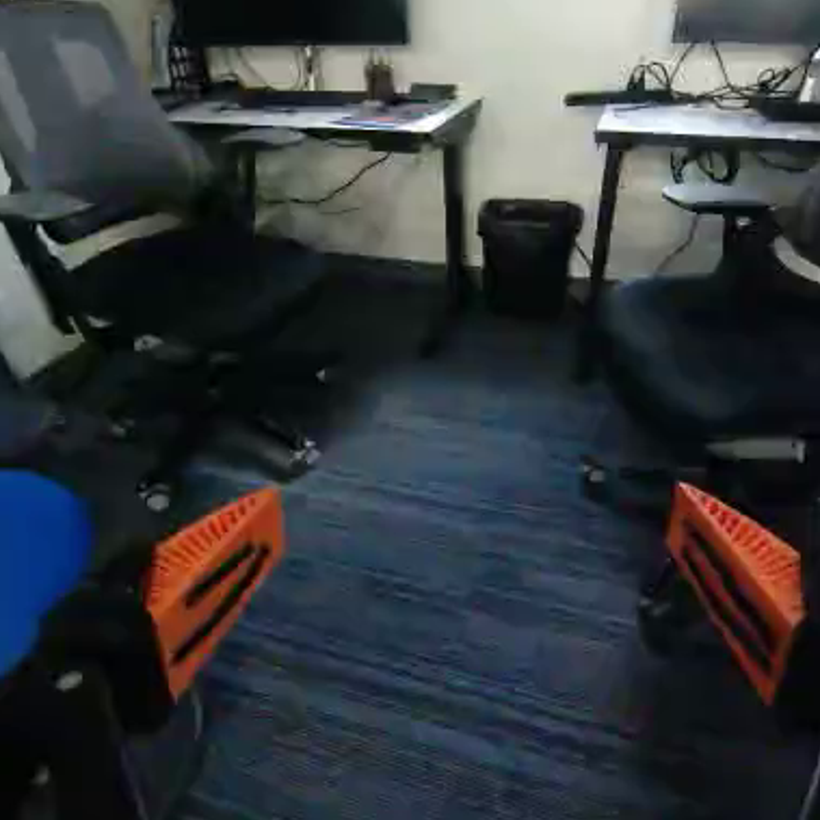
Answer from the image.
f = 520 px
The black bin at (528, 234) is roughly 29.8 centimetres across.
